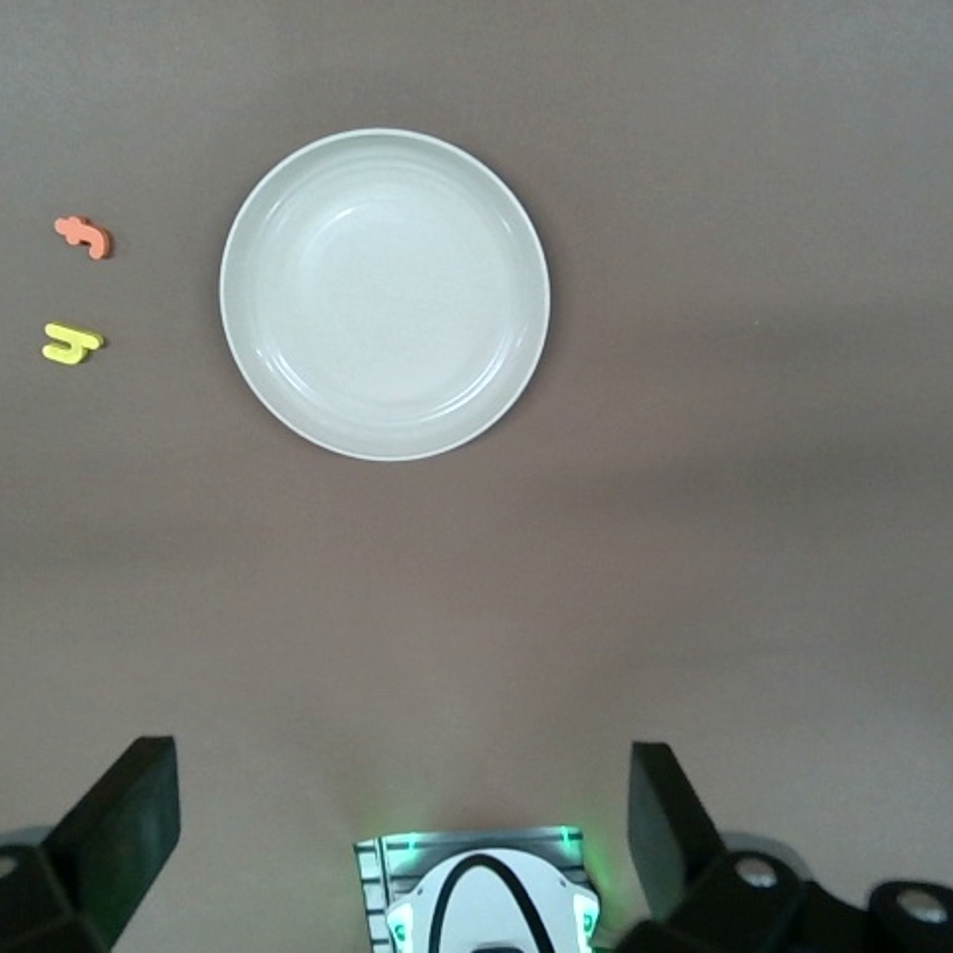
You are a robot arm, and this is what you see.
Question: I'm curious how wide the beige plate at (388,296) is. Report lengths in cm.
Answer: 19.9

